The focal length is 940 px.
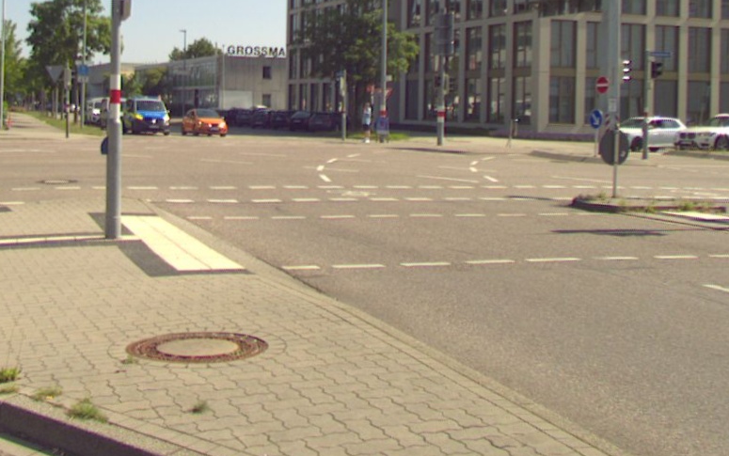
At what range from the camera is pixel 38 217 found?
1135cm

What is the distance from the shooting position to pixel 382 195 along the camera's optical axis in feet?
55.8

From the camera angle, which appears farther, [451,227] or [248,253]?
[451,227]

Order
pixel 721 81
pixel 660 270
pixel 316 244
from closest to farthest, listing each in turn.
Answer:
pixel 660 270, pixel 316 244, pixel 721 81

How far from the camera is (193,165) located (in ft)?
74.5

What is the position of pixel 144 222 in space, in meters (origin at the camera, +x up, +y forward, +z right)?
(0.04, 11.28, -2.68)

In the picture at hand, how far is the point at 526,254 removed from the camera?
33.5ft

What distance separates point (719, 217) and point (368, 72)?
4517cm

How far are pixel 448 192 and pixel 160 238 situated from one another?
9050mm

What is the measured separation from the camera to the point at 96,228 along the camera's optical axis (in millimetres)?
10607

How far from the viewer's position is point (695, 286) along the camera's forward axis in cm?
855

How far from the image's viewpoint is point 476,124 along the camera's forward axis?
223ft

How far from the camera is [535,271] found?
28.7 feet

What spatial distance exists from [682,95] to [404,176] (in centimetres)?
4981

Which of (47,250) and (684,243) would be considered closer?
(47,250)

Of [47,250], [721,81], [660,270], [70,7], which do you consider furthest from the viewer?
[721,81]

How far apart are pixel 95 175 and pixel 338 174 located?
5.58m

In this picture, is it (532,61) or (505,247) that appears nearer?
(505,247)

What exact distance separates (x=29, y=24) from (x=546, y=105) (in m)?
32.4

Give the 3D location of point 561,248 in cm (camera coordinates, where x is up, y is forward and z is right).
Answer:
(-18, 1091, 206)

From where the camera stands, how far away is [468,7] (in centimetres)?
6850

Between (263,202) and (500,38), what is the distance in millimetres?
52817

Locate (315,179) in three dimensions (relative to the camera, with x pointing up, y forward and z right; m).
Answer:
(0.98, 19.81, -1.04)
